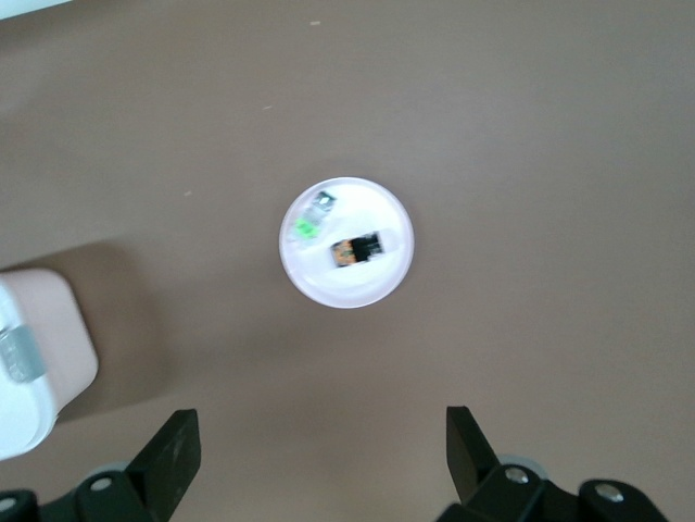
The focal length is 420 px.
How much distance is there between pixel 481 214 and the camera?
0.596 m

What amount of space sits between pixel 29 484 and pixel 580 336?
90.9 centimetres

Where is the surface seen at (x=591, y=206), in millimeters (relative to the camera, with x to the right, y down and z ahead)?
(340, -80, 588)

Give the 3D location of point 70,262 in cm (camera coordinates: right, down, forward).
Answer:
(-42.3, 0.0, 62.9)

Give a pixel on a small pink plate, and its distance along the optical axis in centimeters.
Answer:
(325, 293), 61.4 centimeters

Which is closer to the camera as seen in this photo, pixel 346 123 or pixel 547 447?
pixel 346 123

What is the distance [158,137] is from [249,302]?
0.271 meters

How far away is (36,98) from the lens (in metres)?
0.594

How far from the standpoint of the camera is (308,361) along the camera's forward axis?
2.096ft

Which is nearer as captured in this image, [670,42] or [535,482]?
[535,482]

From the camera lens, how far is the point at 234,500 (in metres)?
0.680

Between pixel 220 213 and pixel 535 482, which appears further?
pixel 220 213

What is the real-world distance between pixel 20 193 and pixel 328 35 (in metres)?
0.505

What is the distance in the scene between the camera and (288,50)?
572 mm

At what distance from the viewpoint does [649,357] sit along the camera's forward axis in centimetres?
61.8

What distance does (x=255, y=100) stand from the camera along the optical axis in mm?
584

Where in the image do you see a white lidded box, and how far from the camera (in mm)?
[34,359], 495 mm

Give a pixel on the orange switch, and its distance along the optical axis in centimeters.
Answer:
(356, 248), 60.3 centimeters

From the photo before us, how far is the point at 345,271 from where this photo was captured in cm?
61.1

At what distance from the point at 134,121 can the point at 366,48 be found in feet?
1.126
